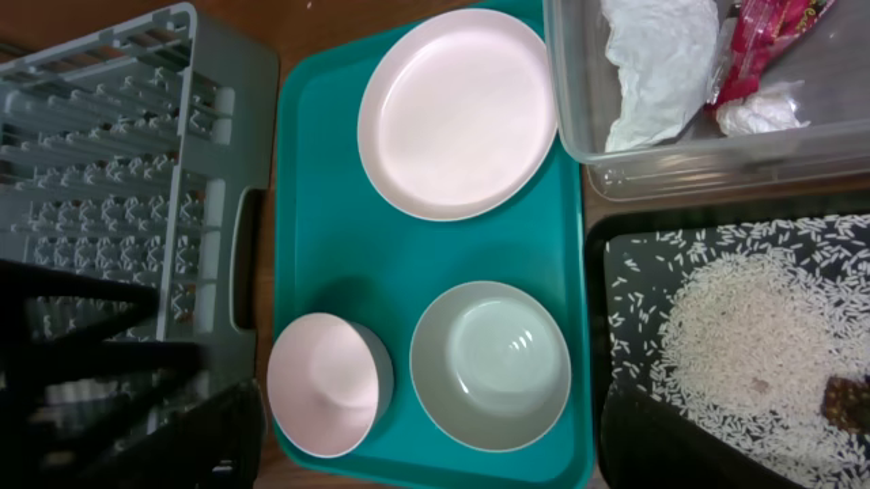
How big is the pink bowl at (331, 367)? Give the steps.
Physical size ≈ 11.4 cm
Edges: (303, 450), (350, 323)
Size in pixels = √((350 − 303)² + (450 − 323)²) = 135 px
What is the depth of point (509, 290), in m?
0.341
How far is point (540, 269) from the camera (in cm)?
35.1
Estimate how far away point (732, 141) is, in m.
0.228
